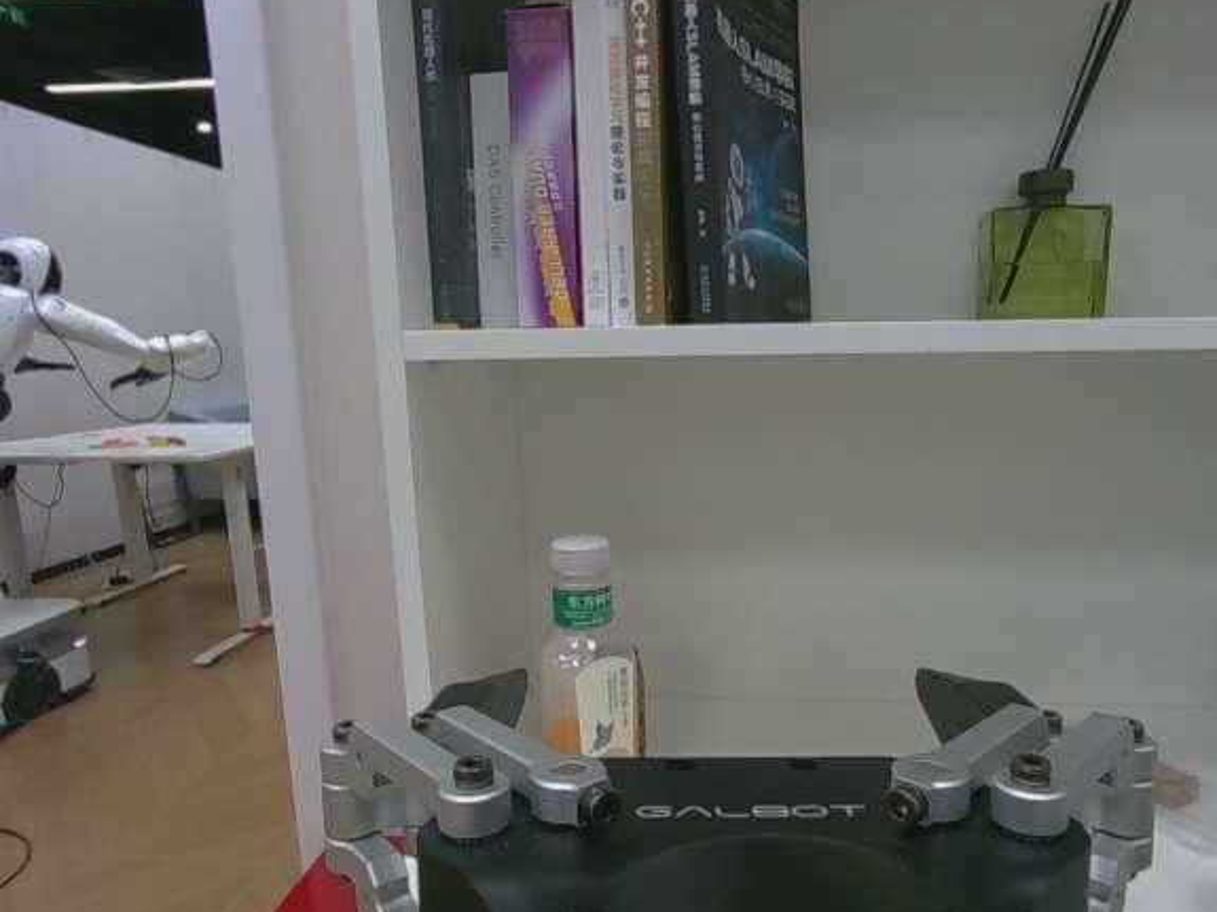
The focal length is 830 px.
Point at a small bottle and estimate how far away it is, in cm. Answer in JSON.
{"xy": [1050, 276], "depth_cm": 65.3}
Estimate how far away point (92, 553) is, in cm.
427.7
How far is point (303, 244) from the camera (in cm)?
75.1
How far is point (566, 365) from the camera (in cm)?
70.9
